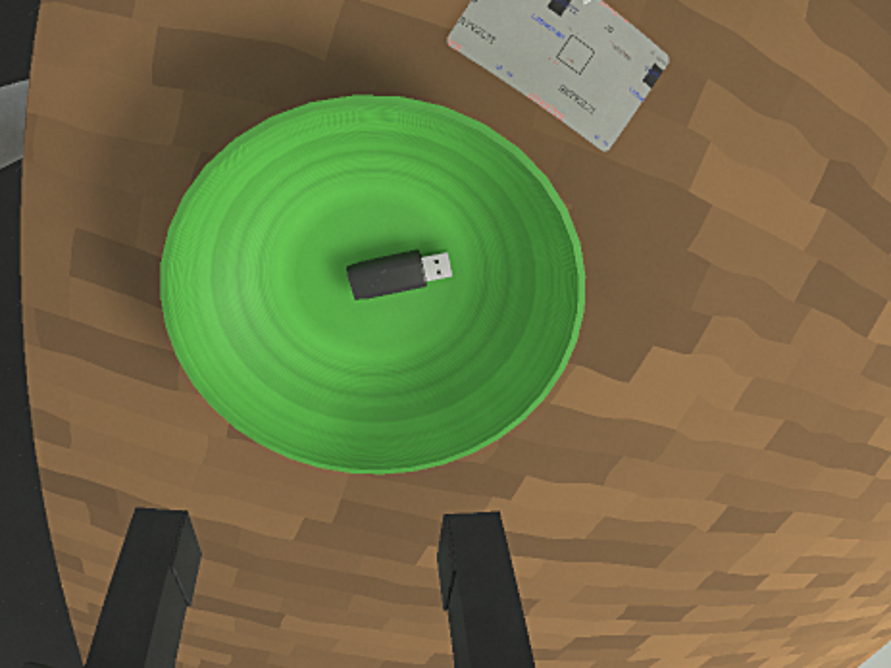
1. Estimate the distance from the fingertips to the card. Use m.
0.203
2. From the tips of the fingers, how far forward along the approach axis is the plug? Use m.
0.138
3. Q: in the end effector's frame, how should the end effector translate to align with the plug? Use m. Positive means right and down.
(0.028, -0.001)
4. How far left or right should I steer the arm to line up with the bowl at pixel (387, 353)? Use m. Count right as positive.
0.025
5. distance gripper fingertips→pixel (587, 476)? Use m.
0.253
